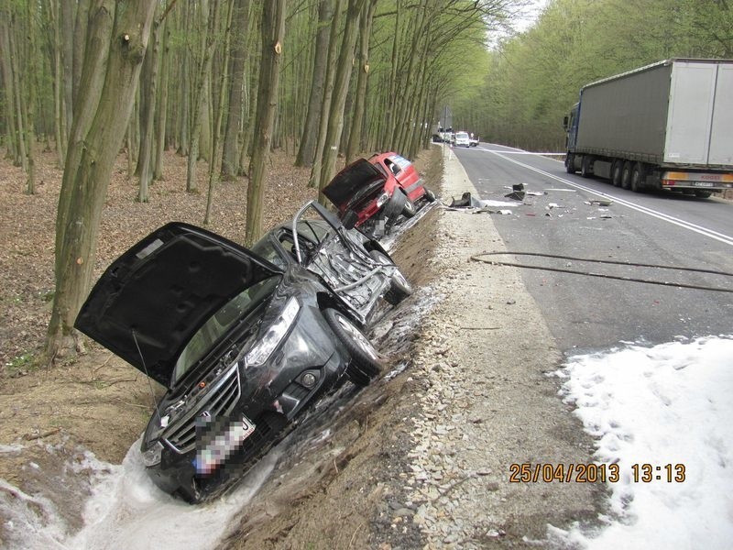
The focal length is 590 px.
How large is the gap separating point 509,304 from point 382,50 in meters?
26.7

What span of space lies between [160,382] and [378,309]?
11.2 ft

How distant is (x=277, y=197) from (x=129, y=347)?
1390 cm

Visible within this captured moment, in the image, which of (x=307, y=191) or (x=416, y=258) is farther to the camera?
(x=307, y=191)

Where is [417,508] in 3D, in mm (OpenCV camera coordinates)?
(289, 1324, 3334)

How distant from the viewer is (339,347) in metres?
4.89

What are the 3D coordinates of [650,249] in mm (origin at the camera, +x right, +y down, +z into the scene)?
(4583, -406, 9461)

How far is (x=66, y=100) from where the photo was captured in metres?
22.9

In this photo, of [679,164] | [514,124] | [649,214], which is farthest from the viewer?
[514,124]

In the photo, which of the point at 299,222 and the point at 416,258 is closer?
the point at 299,222

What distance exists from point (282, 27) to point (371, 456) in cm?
788

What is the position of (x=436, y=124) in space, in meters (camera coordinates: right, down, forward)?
(9.40, -20.21, 78.75)

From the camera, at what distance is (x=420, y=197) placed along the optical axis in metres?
14.7

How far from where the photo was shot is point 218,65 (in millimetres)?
21578

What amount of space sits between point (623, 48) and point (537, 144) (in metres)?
34.4

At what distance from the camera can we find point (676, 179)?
55.6ft

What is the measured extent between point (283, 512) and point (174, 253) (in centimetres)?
220

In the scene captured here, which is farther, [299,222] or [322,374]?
[299,222]

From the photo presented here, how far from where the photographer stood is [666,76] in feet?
55.4

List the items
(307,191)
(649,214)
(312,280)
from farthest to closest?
1. (307,191)
2. (649,214)
3. (312,280)

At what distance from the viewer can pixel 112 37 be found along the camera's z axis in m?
6.49

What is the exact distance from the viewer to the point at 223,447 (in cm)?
434

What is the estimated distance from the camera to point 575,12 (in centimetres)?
5203
